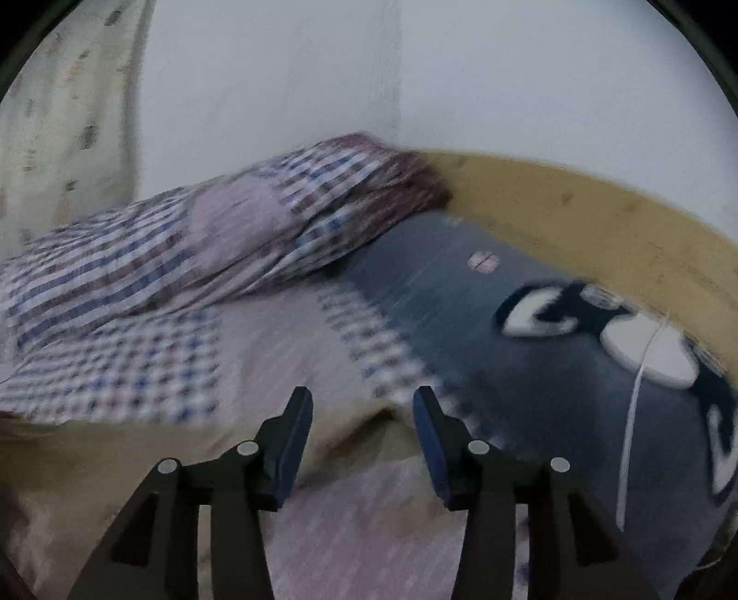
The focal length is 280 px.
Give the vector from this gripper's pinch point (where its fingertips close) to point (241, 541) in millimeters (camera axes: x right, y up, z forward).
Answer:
(-28, -13, -85)

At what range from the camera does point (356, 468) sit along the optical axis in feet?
1.02

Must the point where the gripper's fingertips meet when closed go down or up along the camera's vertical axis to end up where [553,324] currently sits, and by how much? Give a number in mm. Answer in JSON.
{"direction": "up", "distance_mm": 31}

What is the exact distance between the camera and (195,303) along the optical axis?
22.20 inches

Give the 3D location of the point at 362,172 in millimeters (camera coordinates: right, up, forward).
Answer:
(-4, 351, 610)

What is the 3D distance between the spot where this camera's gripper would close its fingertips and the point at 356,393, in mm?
303

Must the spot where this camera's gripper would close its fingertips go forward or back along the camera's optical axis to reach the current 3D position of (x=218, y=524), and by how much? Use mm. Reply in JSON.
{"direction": "back", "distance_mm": 81}

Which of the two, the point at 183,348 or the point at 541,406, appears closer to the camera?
the point at 541,406

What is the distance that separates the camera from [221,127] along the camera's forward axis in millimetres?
738

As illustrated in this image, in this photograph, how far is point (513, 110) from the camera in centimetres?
53.5

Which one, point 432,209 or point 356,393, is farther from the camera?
point 432,209

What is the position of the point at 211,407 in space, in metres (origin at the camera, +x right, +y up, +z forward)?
(-0.221, -0.126, 0.356)

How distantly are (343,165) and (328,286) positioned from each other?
31.2cm

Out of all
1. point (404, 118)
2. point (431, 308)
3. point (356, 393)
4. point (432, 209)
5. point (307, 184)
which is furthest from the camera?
point (404, 118)

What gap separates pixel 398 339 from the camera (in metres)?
0.54

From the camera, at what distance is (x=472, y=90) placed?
0.62 meters

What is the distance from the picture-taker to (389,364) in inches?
19.02

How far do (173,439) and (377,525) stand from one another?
27.5cm

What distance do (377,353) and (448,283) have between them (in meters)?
0.18

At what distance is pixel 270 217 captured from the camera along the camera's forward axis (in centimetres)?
55.9

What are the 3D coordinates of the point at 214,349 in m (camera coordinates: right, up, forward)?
(-0.280, -0.054, 0.477)

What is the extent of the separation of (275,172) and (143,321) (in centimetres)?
48.0

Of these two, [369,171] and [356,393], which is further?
[369,171]

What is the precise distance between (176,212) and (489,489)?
2.346ft

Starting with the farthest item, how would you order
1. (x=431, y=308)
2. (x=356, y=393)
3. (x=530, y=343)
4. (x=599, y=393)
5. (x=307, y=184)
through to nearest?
(x=307, y=184) → (x=431, y=308) → (x=356, y=393) → (x=530, y=343) → (x=599, y=393)

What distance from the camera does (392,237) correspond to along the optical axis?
26.96 inches

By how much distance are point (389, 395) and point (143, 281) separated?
0.57m
